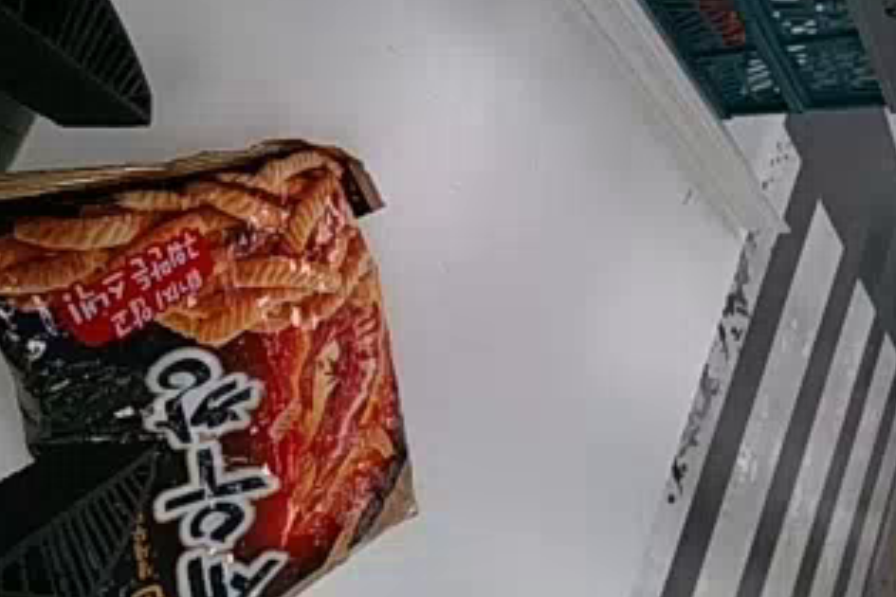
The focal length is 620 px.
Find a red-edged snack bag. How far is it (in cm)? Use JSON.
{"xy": [172, 280], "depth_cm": 20.8}
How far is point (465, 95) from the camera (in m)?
0.352
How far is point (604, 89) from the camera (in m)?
0.434
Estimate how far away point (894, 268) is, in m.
3.988
